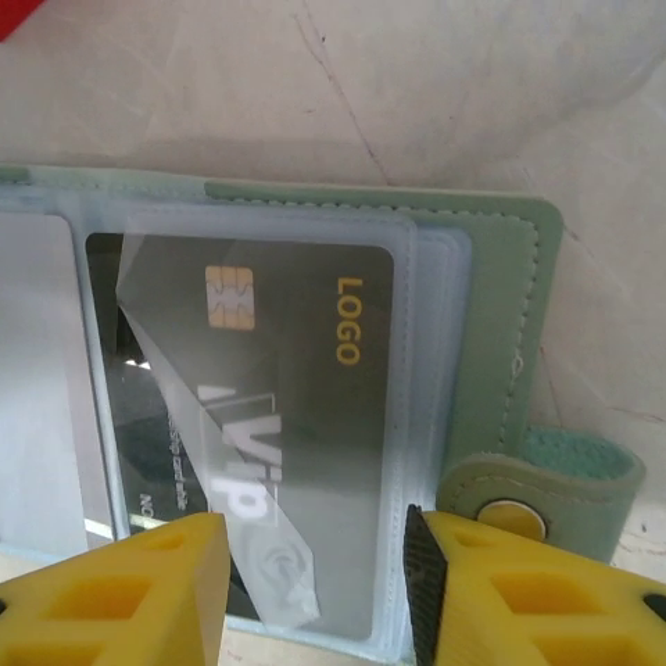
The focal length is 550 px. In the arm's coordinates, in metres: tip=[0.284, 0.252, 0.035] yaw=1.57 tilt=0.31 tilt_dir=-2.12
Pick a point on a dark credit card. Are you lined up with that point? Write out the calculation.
Dark credit card: pixel (290, 361)
Spot straight below the gripper: (337, 493)
Error right in the image ≈ -0.008 m
Error up in the image ≈ 0.028 m
Image right, in the arm's axes = (cos(yaw), sin(yaw)) = (cos(1.57), sin(1.57)) = (0.001, 1.000)
Image up, in the arm's axes = (-sin(yaw), cos(yaw)) = (-1.000, 0.001)
Move = error right · image right + error up · image up = -0.008 · (0.001, 1.000) + 0.028 · (-1.000, 0.001) = (-0.028, -0.008) m
Target = tip + move = (0.284, 0.252) + (-0.028, -0.008) = (0.256, 0.244) m
Distance to move = √((-0.028)² + (-0.008)²) = 0.029 m
Lined up (within 0.02 m)? 0.029 ≥ 0.02, so no
